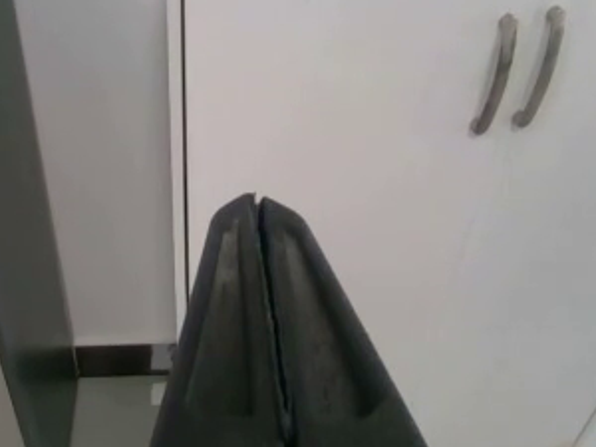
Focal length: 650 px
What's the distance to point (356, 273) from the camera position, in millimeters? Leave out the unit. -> 605
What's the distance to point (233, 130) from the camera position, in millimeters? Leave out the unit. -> 498
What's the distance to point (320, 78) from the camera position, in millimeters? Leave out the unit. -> 488
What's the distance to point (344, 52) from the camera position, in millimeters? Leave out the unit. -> 481
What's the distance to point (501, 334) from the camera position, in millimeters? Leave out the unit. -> 696
